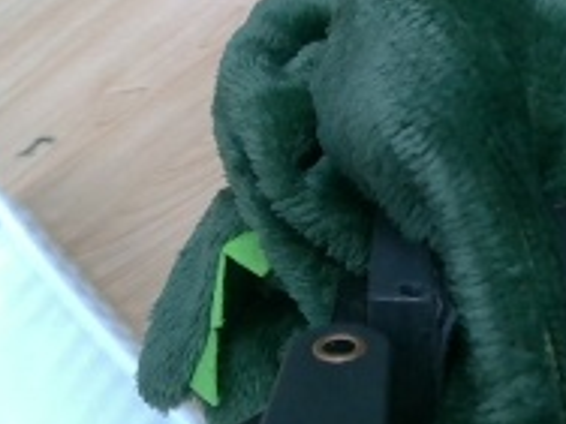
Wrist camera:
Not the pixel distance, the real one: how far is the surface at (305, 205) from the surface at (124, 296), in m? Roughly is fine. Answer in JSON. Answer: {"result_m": 0.25}
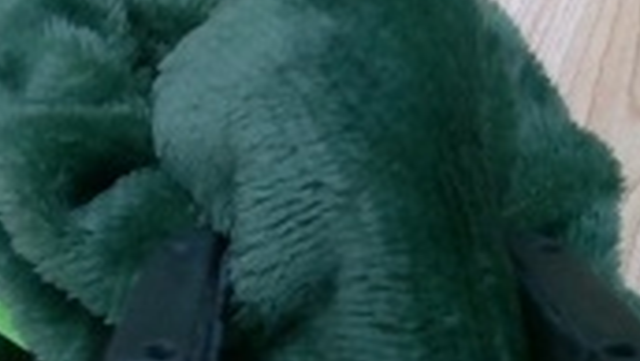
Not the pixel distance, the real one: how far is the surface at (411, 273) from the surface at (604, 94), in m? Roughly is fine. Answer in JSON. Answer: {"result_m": 0.13}
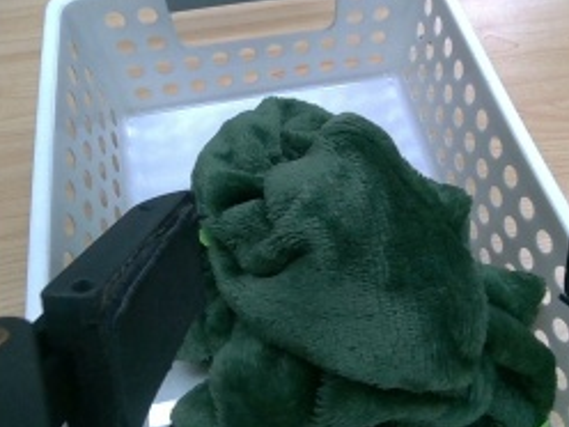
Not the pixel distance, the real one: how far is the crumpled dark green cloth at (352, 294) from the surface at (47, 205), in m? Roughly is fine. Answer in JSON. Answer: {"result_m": 0.10}
